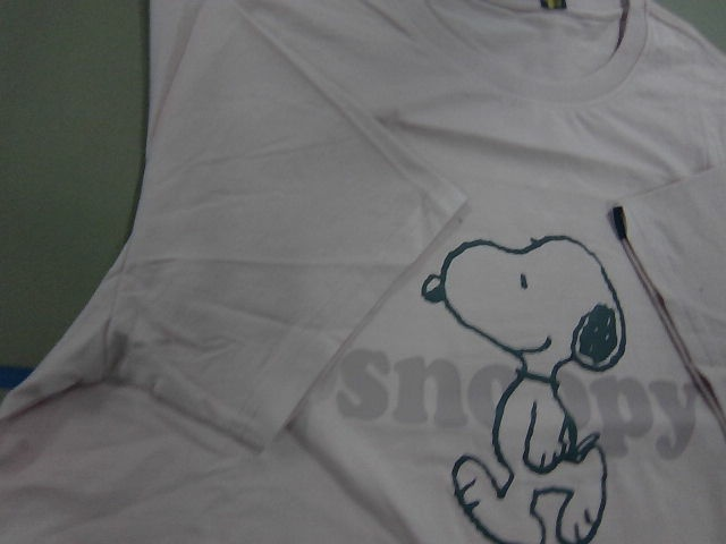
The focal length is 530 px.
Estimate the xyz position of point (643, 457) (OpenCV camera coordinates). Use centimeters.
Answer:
(15.3, 10.0, 28.8)

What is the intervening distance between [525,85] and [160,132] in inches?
8.51

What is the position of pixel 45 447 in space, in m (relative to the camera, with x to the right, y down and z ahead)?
(-0.134, 0.073, 0.221)

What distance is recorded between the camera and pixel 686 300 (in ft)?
1.05

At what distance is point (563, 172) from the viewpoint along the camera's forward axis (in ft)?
1.05

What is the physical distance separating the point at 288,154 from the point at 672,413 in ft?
0.85

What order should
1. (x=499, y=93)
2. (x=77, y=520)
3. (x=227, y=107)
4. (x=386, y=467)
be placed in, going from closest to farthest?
(x=77, y=520) → (x=386, y=467) → (x=227, y=107) → (x=499, y=93)

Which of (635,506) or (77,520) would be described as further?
(635,506)

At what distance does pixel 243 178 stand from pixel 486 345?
0.15 metres

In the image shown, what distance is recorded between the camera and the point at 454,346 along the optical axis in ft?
0.90

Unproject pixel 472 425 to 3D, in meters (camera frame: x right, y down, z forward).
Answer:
(0.055, 0.077, 0.268)

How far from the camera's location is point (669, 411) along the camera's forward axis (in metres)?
0.30

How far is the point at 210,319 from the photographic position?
249mm

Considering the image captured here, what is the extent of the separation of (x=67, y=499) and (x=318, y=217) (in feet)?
0.55

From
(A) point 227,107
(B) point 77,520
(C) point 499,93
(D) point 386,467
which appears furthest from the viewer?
(C) point 499,93

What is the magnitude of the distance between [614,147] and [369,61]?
0.16 metres

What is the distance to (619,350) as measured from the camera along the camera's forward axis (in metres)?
0.30

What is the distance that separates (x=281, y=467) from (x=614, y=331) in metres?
0.20

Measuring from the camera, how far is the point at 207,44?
0.28 m

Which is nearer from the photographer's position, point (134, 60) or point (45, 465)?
point (45, 465)

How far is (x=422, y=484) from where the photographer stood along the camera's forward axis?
0.26 meters

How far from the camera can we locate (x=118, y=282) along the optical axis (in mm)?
243

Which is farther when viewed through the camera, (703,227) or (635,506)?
(703,227)
